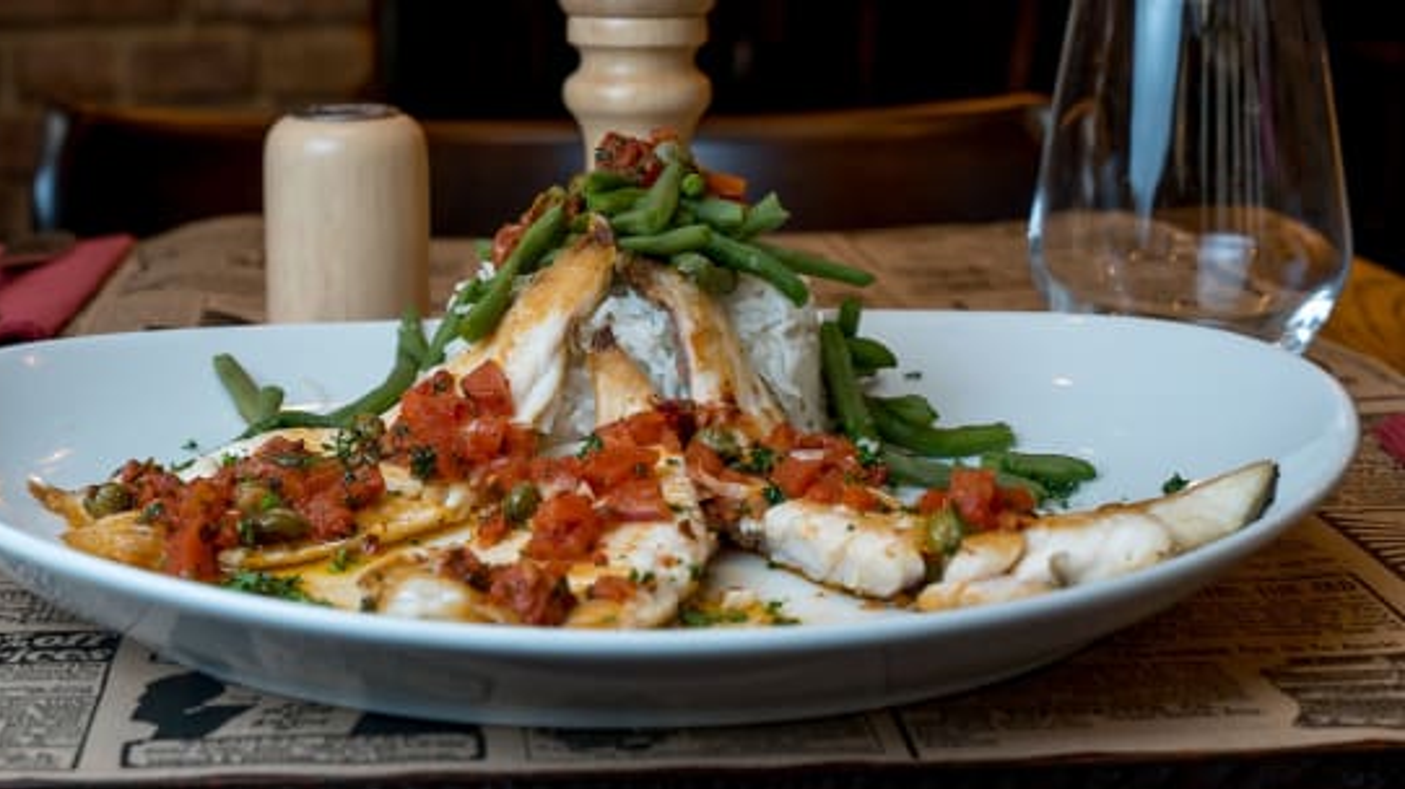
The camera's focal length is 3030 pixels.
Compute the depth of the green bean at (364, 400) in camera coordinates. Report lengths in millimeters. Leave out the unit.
796
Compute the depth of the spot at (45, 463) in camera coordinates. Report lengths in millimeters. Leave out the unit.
754
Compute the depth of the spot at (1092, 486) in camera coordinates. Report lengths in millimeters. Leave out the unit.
747
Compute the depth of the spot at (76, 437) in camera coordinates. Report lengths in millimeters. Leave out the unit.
771
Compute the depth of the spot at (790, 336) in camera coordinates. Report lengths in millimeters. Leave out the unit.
759
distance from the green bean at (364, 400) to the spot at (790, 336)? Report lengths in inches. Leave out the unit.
4.6
